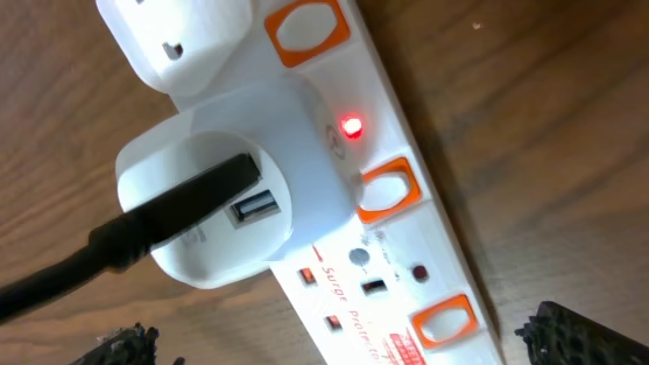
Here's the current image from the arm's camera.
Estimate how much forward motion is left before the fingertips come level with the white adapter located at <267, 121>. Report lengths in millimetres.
17 mm.
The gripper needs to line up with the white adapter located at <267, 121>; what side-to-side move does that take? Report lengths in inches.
Left by 0.6 in.
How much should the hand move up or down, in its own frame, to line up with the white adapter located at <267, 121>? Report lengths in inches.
Up by 2.1 in.
